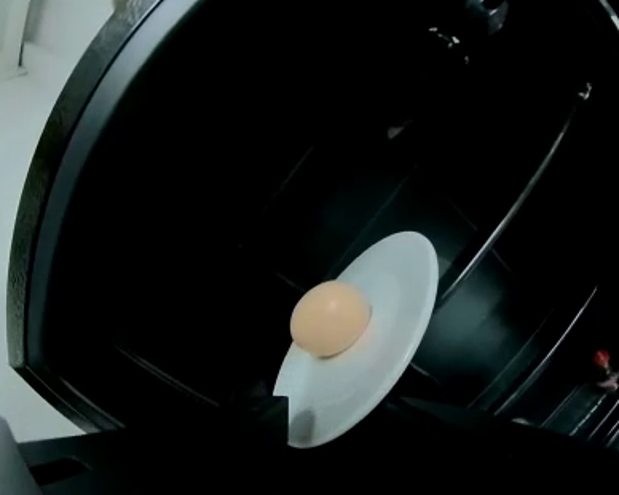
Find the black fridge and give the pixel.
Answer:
(351, 112)

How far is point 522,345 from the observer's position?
0.417 metres

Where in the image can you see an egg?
(329, 320)

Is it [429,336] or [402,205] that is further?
[429,336]

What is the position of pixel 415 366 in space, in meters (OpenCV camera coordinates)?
(0.220, 0.246, 0.434)

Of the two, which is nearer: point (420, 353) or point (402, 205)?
point (402, 205)

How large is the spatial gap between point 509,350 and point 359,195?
0.507 m

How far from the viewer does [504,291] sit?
39.5cm

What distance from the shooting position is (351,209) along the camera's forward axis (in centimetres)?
35.1

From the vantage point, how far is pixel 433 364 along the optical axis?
0.431m

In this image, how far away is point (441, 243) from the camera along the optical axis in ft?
1.211

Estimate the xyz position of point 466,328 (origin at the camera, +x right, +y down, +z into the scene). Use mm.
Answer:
(320, 159, 413)

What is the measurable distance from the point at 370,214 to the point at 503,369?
1.686 ft

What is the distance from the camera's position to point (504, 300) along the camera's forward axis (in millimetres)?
399

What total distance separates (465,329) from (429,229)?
0.777 ft

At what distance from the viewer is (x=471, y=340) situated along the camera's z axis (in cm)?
41.8

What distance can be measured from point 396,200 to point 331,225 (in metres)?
0.105

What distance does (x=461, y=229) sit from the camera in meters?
0.363
